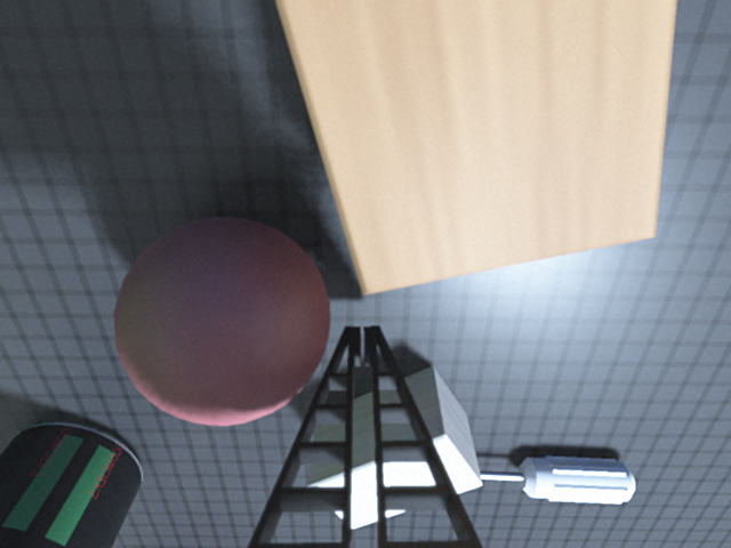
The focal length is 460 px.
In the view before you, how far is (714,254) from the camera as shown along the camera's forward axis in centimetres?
14.5

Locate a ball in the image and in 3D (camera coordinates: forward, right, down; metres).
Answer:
(222, 321), at (0.098, -0.030, 0.010)

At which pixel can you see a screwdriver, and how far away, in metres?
(571,478), 0.183 metres

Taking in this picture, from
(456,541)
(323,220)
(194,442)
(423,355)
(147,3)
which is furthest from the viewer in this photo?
(194,442)

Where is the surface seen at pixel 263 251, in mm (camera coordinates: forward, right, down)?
(108, -24, -5)

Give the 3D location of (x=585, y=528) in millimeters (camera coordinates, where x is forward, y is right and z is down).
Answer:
(223, 106, 122)

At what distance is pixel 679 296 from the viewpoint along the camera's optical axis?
0.501 feet

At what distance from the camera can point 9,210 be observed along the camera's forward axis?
0.453 feet

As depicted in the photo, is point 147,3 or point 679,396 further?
point 679,396

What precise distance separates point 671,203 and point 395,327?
0.092 m

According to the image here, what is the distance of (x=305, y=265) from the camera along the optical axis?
11.7cm

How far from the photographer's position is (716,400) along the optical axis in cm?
17.8

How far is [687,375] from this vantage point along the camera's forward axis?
17.1cm

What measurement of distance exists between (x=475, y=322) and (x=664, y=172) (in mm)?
71

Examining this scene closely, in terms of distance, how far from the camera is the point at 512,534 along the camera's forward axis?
22.6 centimetres

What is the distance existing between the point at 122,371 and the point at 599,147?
170mm

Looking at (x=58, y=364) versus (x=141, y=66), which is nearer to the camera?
(x=141, y=66)

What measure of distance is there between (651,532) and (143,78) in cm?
28.3

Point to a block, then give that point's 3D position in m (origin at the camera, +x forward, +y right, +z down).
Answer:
[440,425], at (0.146, 0.024, 0.048)

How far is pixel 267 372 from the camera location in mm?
104
